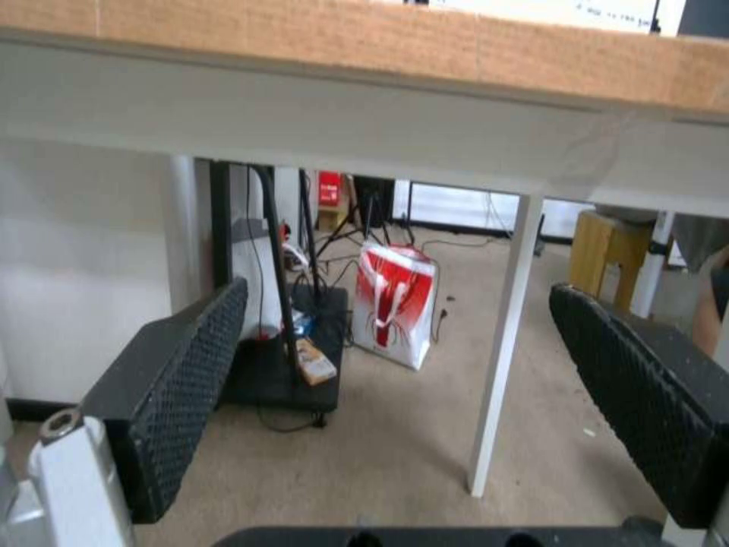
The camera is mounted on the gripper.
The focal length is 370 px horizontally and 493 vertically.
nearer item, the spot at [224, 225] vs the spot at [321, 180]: The spot at [224, 225].
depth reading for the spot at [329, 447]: 42.0in.
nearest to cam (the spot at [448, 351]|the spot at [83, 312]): The spot at [83, 312].
